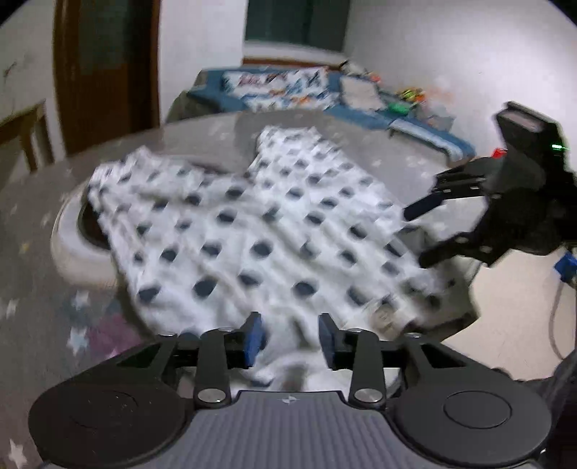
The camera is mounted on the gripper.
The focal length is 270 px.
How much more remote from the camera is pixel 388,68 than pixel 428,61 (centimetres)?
The distance from the camera to pixel 388,68 exceeds that to pixel 428,61 by 47 cm.

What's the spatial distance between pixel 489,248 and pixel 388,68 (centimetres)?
Taking depth into account, pixel 489,248 and pixel 388,68 are 381 cm apart.

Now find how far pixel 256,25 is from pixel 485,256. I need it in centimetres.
The real-world distance between pixel 485,256 and pixel 256,25 is approximately 347 cm.

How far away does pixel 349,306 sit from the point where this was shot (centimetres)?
The estimated depth of pixel 349,306 from the camera is 21 cm.

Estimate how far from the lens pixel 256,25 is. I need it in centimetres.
The camera is separated from pixel 256,25 by 230 cm.

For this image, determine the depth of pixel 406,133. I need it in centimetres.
Relative to the camera, pixel 406,133 sits at a depth of 238 cm.

